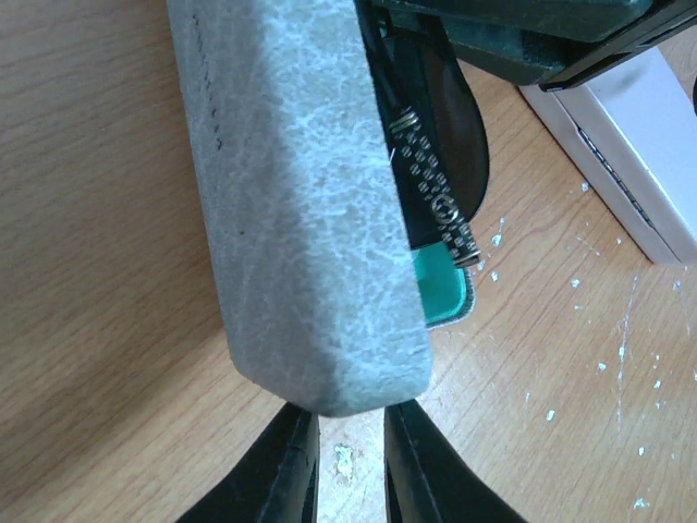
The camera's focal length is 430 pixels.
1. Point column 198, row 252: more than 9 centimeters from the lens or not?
Yes
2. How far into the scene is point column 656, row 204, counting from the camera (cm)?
21.9 centimeters
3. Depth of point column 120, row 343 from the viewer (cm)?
11.3 centimeters
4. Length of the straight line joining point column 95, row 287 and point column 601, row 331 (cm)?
23.2 centimeters
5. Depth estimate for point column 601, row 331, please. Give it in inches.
8.8 inches
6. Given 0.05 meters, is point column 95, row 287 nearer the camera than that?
No
